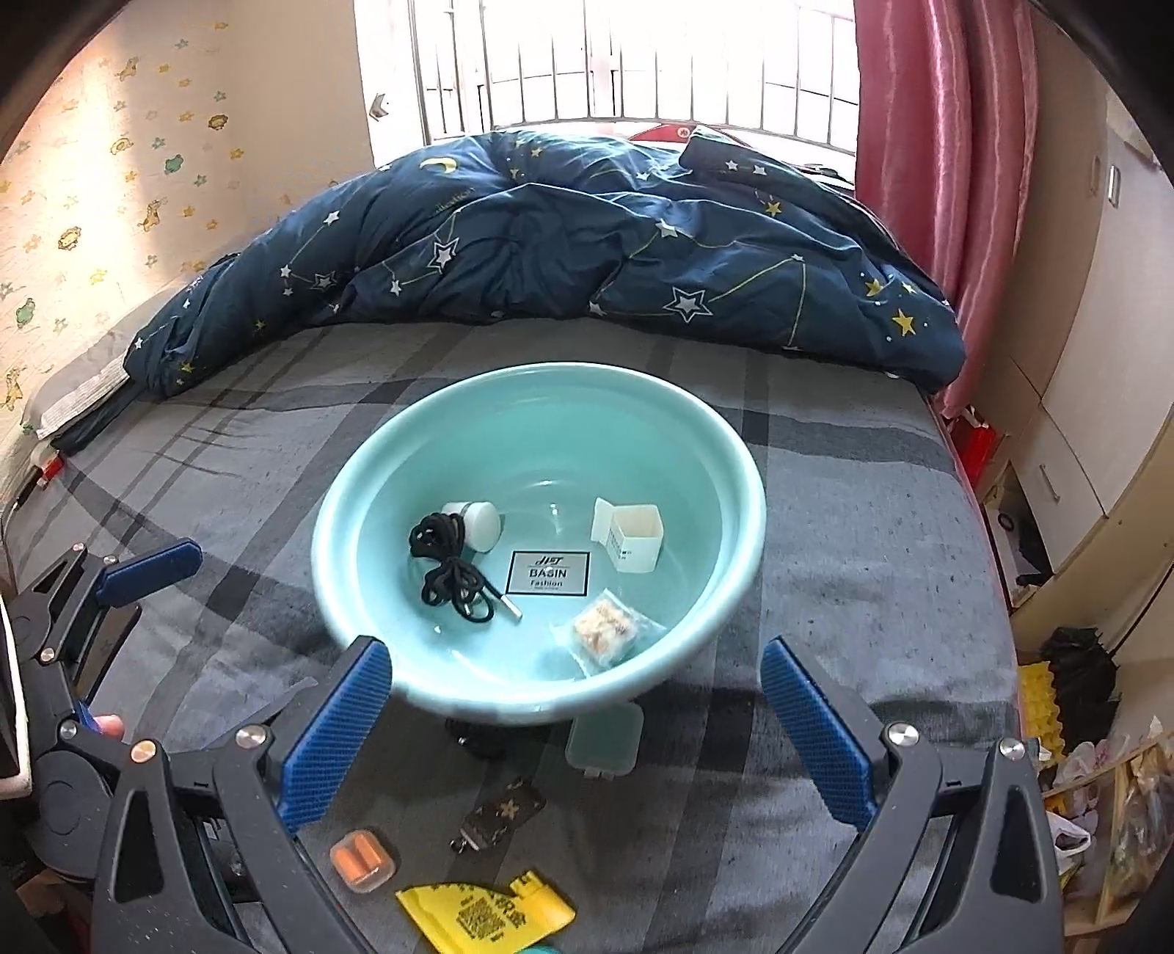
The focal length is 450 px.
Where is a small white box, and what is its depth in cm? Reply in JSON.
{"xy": [635, 540], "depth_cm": 29.7}
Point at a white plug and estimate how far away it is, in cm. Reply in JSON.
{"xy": [478, 522], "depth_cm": 32.7}
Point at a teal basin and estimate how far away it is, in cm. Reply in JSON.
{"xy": [353, 478], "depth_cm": 28.1}
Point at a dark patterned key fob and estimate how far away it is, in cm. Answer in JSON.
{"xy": [503, 808], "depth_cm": 20.5}
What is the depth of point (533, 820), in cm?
20.9
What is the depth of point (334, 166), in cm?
102.9
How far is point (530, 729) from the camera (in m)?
0.247
